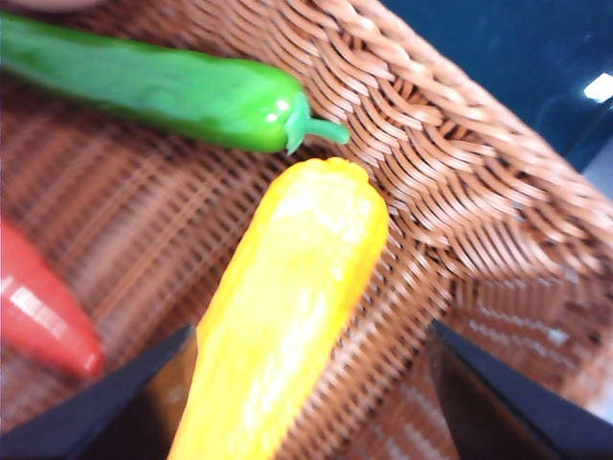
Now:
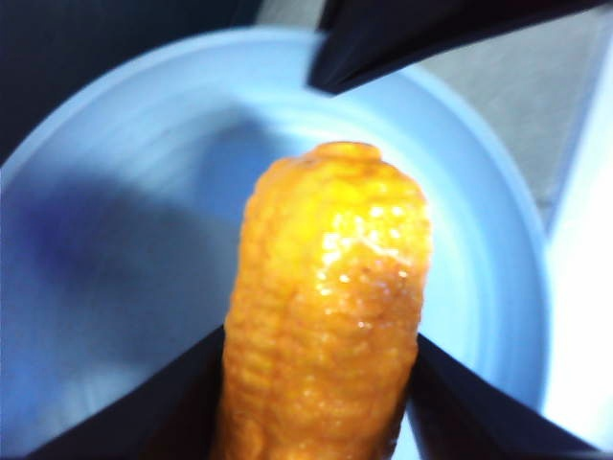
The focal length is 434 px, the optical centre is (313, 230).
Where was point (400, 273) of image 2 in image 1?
moved
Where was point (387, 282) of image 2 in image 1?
moved
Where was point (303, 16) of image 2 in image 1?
out of view
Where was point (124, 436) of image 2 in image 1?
on the gripper
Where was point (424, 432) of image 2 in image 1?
on the gripper
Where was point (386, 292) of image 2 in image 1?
moved
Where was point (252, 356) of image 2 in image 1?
moved
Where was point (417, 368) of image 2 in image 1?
on the gripper
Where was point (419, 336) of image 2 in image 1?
on the gripper
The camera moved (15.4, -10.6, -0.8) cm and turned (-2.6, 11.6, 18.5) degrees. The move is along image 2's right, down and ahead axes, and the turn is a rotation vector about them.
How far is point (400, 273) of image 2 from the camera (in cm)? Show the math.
In image 1: it moved, so can't triangulate
Estimated depth ~ 8.6 cm
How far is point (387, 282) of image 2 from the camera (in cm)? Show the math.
In image 1: it moved, so can't triangulate
Estimated depth ~ 8.5 cm
